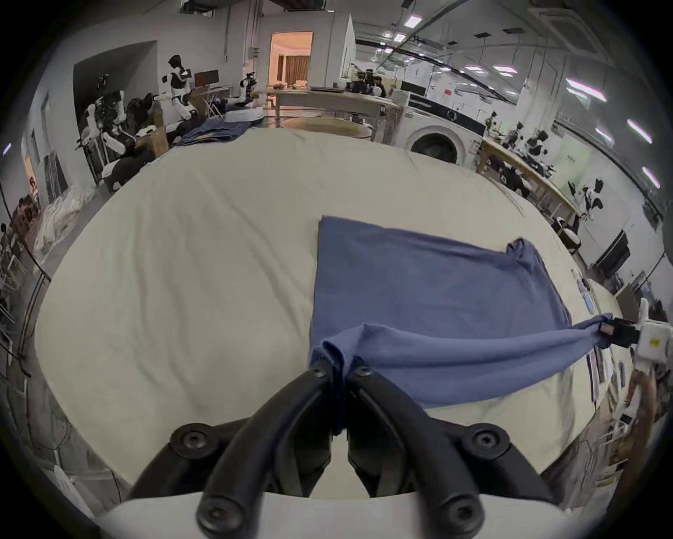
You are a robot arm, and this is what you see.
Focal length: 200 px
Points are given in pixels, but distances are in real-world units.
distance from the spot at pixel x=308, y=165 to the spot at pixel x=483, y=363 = 55.2 centimetres
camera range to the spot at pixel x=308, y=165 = 48.7 centimetres
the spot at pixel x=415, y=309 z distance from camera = 26.1 centimetres
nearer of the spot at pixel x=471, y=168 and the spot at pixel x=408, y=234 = the spot at pixel x=408, y=234
